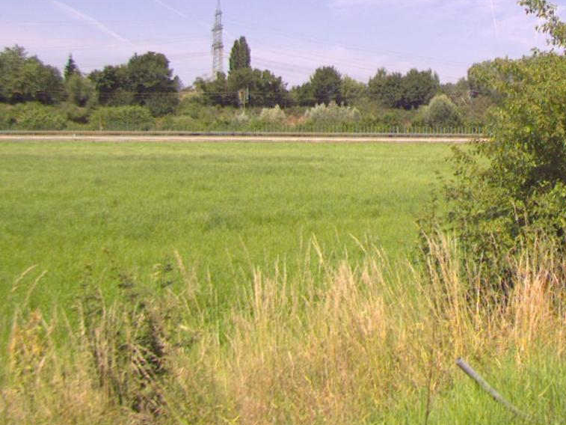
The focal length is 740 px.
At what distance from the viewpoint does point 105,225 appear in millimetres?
20460

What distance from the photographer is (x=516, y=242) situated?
25.4 ft

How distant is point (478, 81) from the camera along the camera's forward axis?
32.8 ft

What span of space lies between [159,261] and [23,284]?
2746 millimetres

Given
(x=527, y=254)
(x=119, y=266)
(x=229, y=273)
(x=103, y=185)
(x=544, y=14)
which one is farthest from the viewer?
(x=103, y=185)

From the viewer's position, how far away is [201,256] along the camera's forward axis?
16437mm

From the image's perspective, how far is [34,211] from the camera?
22528 mm

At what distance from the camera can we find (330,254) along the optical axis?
16.5 meters

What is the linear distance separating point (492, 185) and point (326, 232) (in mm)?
11821

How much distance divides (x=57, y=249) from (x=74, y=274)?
10.7ft

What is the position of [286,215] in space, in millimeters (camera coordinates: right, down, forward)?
(180, 59, 22276)

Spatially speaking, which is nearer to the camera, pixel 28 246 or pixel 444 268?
pixel 444 268

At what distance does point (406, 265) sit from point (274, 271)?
310 cm

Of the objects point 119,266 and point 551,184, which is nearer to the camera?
point 551,184

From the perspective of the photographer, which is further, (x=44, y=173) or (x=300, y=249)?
(x=44, y=173)

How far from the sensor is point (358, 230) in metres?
20.0

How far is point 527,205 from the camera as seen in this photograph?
8355 millimetres

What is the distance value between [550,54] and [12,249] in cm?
1288

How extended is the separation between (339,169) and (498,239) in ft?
115

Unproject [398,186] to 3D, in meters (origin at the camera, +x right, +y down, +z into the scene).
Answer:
(5.27, -1.11, 33.65)

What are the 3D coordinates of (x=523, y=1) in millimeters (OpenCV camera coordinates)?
(3281, -2772, 9651)

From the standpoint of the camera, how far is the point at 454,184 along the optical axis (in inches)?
293

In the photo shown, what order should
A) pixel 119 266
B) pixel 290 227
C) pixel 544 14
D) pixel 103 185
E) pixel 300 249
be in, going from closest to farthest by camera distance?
1. pixel 544 14
2. pixel 119 266
3. pixel 300 249
4. pixel 290 227
5. pixel 103 185
